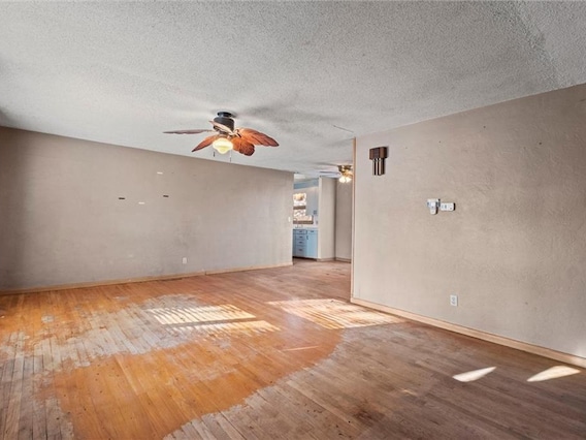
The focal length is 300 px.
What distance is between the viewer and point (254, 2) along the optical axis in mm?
1706

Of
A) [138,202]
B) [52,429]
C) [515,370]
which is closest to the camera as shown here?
[52,429]

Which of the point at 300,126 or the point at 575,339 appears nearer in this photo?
the point at 575,339

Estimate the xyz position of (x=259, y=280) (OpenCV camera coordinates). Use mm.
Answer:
(-666, 1189, 5834)

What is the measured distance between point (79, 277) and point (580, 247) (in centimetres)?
646

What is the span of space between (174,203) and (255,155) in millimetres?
1883

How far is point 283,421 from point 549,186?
2990 mm

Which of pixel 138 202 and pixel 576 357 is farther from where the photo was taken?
pixel 138 202

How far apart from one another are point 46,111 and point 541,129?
17.5 ft

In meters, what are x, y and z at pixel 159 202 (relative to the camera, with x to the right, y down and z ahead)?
(-2.59, -0.33, 5.71)

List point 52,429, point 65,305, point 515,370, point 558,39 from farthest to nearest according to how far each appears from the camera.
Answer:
point 65,305 > point 515,370 > point 558,39 > point 52,429

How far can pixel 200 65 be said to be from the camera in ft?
7.90

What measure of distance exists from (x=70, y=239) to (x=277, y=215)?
14.2 feet

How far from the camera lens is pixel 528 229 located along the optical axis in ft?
9.36

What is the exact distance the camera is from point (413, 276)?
3704 mm

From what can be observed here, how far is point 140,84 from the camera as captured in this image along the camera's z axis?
2.76 meters

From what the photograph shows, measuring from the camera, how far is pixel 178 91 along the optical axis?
2911 millimetres

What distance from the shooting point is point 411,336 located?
3.12m

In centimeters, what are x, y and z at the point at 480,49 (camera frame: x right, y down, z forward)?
(134, -122, 214)

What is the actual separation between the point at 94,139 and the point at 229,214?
2.88 m

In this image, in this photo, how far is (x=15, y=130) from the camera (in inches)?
172

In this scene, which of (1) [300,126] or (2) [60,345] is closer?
(2) [60,345]

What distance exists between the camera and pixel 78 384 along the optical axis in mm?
2081
